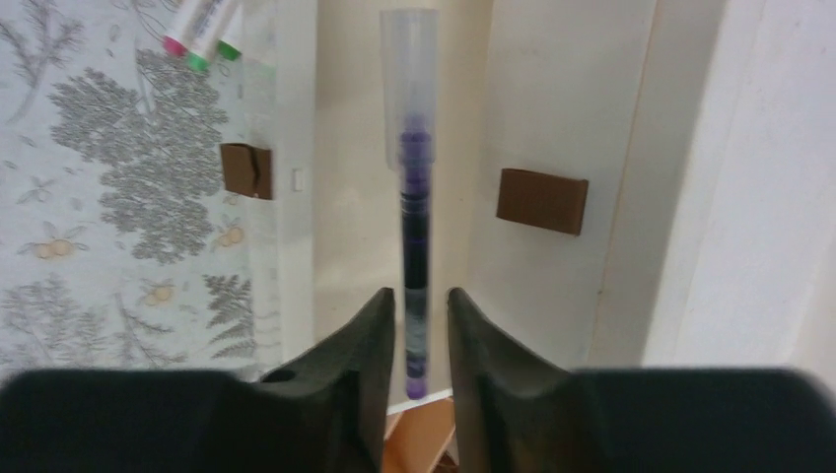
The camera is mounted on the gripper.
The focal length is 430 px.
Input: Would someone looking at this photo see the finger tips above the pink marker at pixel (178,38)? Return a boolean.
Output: false
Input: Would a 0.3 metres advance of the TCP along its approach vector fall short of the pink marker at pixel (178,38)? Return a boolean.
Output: false
